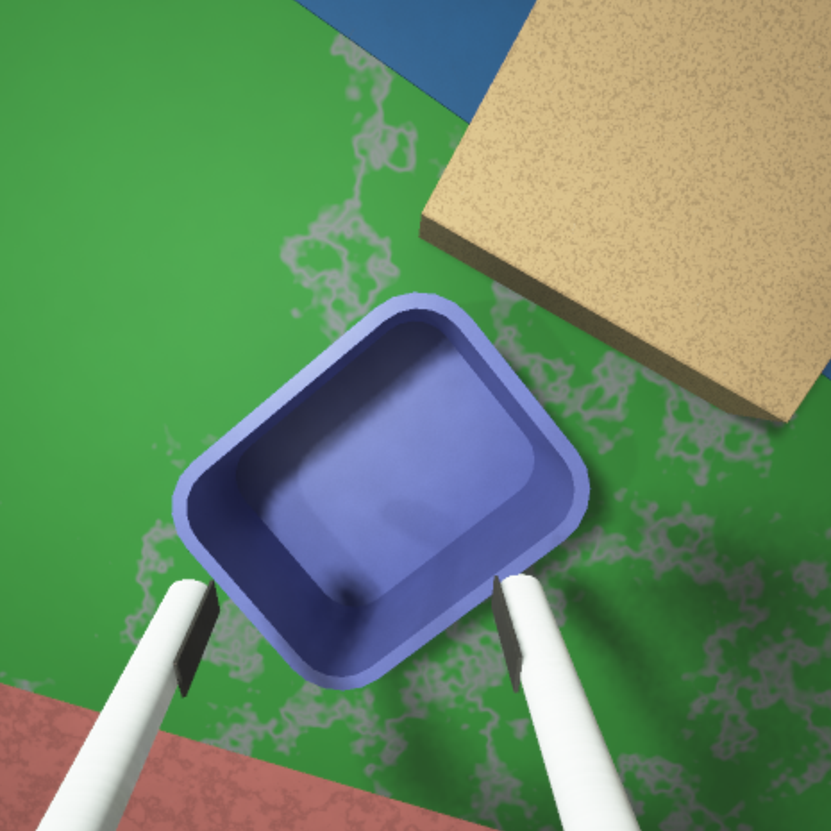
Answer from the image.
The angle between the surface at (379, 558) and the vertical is 90 degrees.
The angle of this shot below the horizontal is 84 degrees.
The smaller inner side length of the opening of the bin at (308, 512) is 9.3 centimetres.
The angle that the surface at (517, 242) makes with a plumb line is 90 degrees.
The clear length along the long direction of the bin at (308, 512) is 11.9 centimetres.
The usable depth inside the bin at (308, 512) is 5.3 centimetres.
